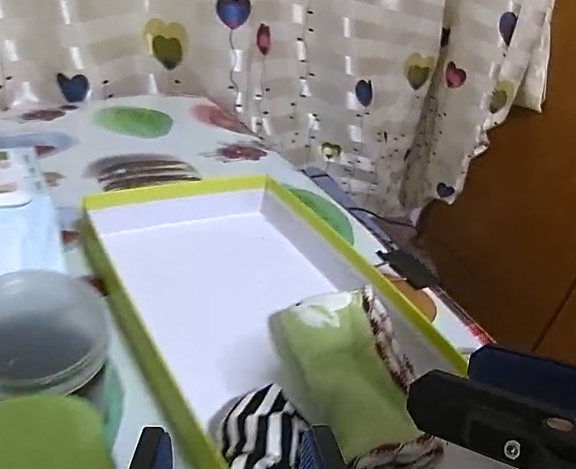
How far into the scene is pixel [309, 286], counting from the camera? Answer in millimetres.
341
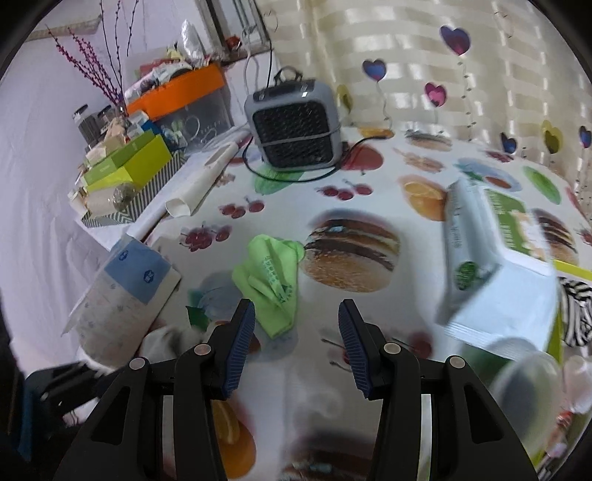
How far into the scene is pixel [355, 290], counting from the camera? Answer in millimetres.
187
